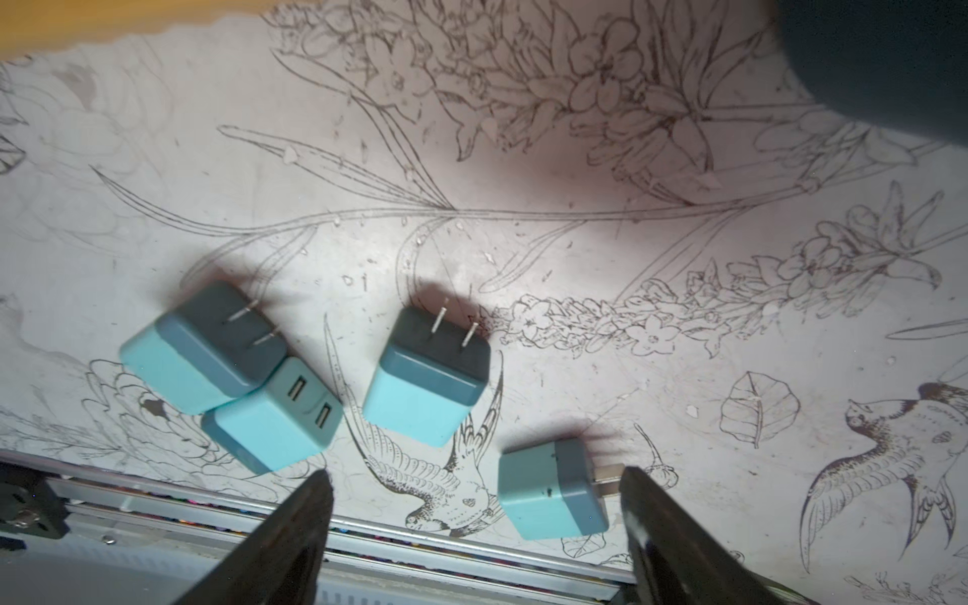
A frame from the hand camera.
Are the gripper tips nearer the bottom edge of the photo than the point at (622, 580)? no
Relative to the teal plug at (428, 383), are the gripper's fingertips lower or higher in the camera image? lower
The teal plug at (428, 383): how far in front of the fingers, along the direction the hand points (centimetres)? 3.7 cm
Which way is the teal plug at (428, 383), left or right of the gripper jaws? left
